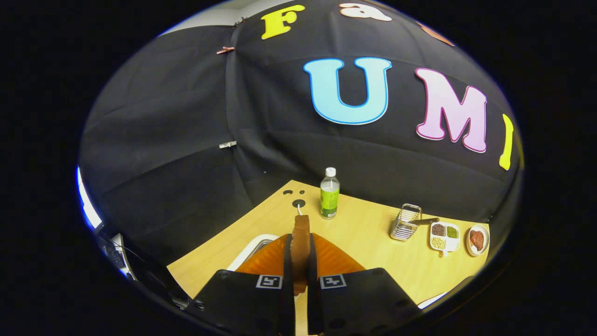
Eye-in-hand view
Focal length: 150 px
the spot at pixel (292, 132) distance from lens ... 70.5 centimeters
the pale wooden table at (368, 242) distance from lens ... 41.1 centimeters
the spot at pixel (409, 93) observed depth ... 35.4 centimeters
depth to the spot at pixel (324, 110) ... 56.7 centimeters
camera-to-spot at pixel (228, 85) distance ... 65.9 centimeters
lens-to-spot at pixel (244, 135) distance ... 81.9 centimeters
